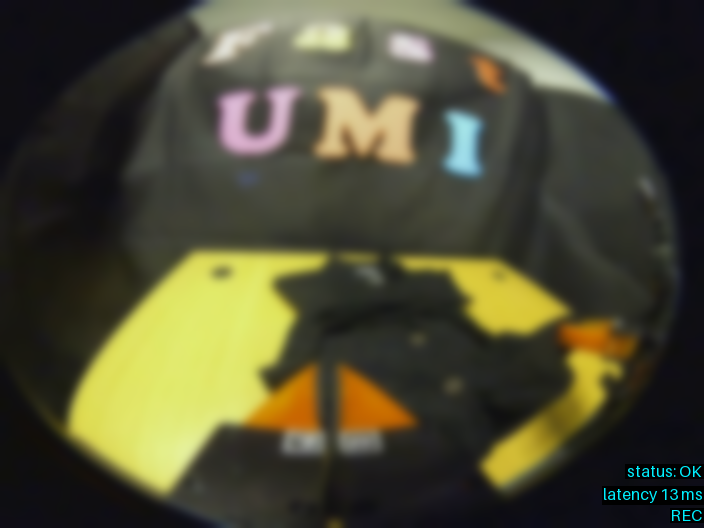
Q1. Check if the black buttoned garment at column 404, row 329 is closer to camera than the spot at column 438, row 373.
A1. nope

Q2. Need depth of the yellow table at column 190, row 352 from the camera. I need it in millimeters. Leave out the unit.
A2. 239

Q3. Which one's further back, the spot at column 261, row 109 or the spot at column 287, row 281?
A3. spot at column 261, row 109

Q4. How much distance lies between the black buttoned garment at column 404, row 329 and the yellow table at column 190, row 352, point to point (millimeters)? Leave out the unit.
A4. 319

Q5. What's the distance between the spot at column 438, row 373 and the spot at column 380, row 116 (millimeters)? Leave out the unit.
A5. 801

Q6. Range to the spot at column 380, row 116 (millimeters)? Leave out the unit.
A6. 624

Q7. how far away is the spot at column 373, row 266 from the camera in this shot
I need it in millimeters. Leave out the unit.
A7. 570

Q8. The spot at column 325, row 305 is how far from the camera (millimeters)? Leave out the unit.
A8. 348

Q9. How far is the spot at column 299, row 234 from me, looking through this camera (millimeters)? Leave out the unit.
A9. 778

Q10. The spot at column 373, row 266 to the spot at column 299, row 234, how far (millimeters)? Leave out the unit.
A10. 333

